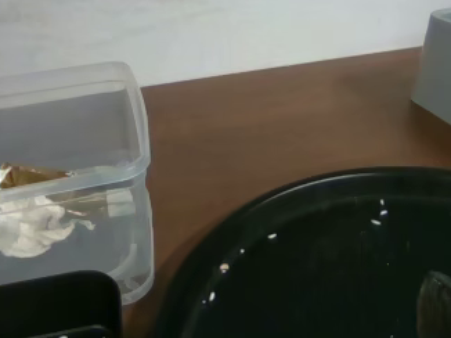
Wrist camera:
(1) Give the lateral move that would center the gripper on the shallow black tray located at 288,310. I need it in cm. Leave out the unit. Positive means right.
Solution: 5.6
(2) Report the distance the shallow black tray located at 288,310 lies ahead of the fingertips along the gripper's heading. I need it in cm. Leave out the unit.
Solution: 14.1
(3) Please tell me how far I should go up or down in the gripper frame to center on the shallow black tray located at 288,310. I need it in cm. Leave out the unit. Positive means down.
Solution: 15.4
